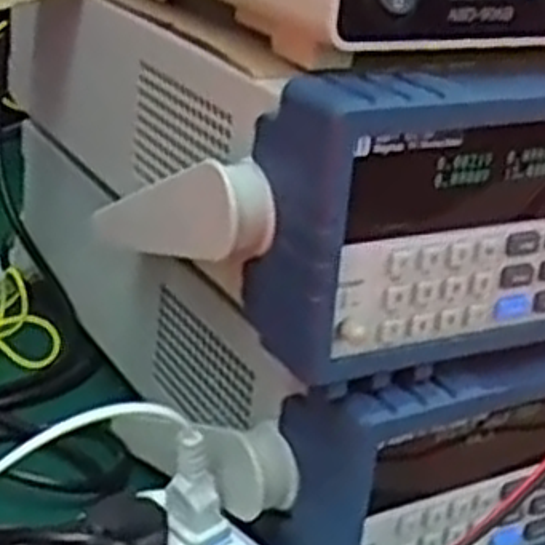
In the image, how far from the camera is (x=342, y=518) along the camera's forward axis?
0.402 meters

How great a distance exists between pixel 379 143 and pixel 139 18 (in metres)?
0.160

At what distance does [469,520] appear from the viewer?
433mm

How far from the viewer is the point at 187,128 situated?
43.7 centimetres

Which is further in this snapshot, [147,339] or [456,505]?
[147,339]

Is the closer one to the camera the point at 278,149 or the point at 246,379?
the point at 278,149

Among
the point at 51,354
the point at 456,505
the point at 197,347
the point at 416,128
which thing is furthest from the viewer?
the point at 51,354

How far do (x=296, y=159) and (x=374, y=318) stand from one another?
64mm

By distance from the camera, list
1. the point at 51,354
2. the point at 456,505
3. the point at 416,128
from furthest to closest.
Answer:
the point at 51,354 > the point at 456,505 > the point at 416,128

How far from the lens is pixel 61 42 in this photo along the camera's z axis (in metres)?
0.550

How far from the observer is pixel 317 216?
34.7 cm

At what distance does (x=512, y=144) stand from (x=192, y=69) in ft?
0.416

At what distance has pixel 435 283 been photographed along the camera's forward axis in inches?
15.03

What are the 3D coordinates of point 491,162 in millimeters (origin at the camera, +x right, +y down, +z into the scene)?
(78, -39, 384)

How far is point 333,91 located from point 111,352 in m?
0.271

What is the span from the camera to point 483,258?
388 millimetres

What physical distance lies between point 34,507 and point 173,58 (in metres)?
0.202

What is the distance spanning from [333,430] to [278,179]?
95 millimetres

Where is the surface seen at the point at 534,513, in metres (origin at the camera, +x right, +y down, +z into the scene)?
(0.110, 0.101, 0.457)

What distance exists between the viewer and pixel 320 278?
0.352 metres

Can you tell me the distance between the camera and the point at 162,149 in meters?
0.461

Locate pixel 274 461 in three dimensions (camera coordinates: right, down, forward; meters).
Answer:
(0.001, 0.073, 0.420)

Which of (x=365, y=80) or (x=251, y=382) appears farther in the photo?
(x=251, y=382)
